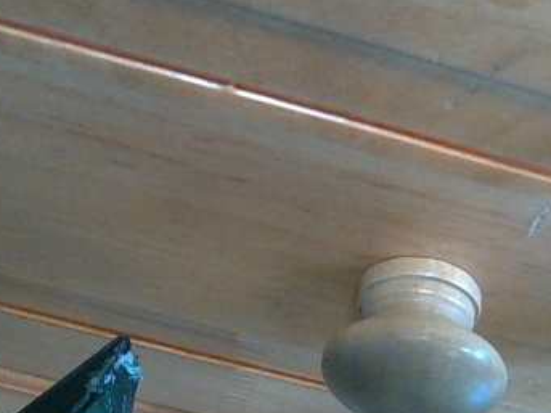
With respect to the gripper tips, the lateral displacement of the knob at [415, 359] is 0.002 metres to the right.
